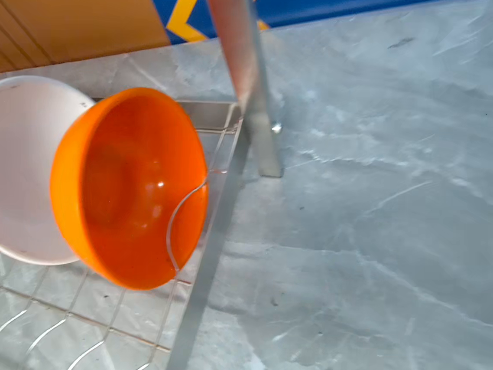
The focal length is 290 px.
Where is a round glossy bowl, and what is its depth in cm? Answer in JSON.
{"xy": [131, 164], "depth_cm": 21.2}
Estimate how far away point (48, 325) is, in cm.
25.9
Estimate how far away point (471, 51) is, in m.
0.261
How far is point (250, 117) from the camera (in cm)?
20.1
